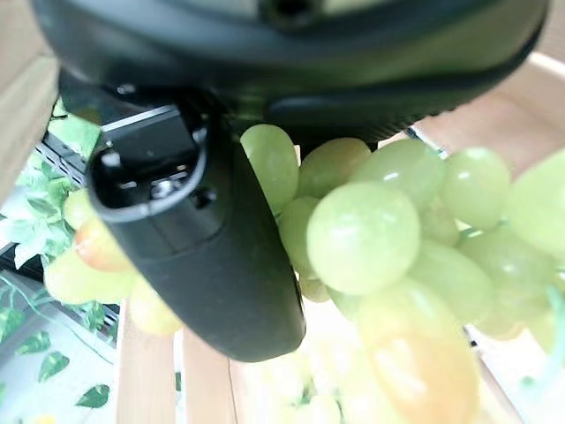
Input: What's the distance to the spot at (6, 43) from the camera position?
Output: 3.7 inches, roughly.
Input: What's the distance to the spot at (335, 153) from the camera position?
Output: 3.4 inches, roughly.
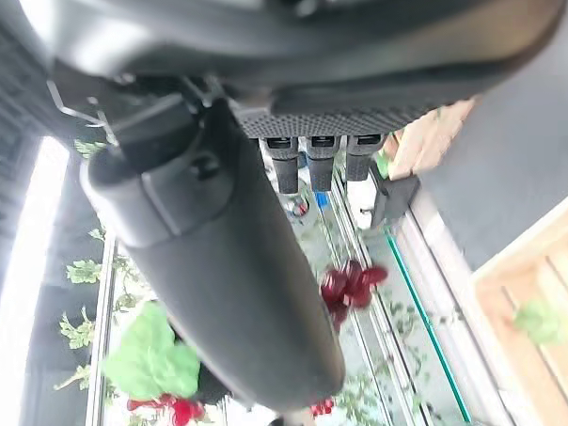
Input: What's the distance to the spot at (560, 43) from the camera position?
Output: 15.8 inches, roughly.
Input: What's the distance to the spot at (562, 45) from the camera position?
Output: 15.7 inches, roughly.
